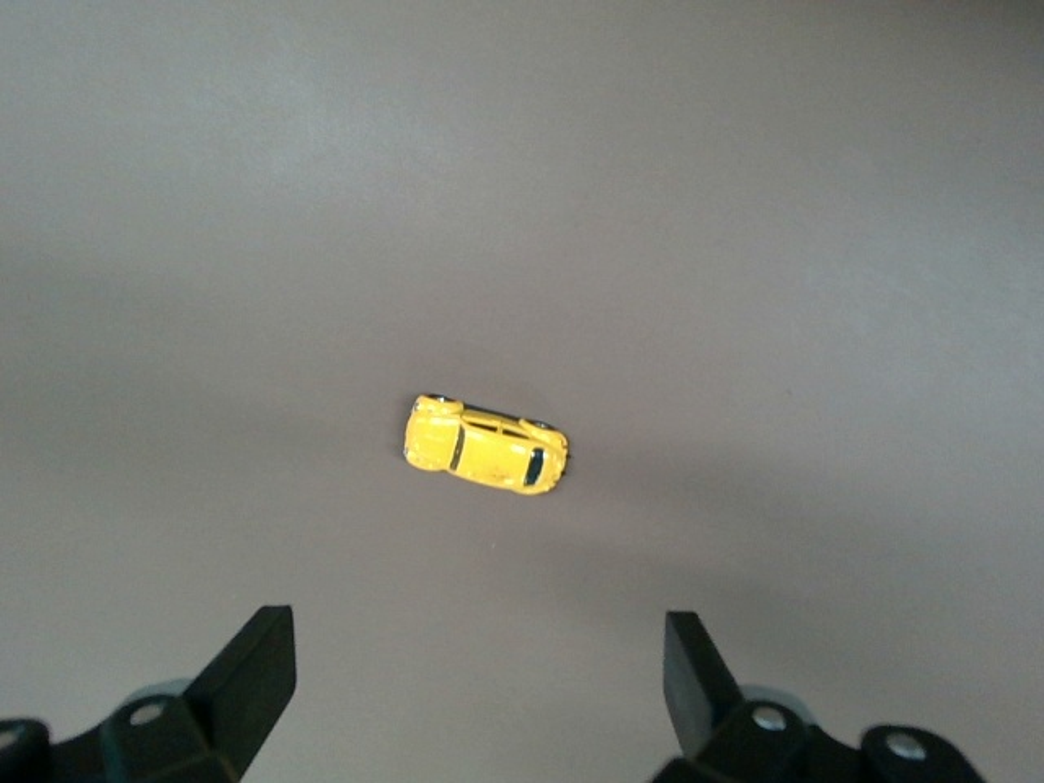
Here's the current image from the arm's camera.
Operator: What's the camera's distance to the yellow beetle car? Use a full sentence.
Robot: Judging by eye, the yellow beetle car is 39.5 centimetres from the camera.
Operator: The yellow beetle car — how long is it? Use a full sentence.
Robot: From one end to the other, the yellow beetle car is roughly 10.5 centimetres.
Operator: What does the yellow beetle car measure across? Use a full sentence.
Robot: The breadth of the yellow beetle car is about 4.6 centimetres.
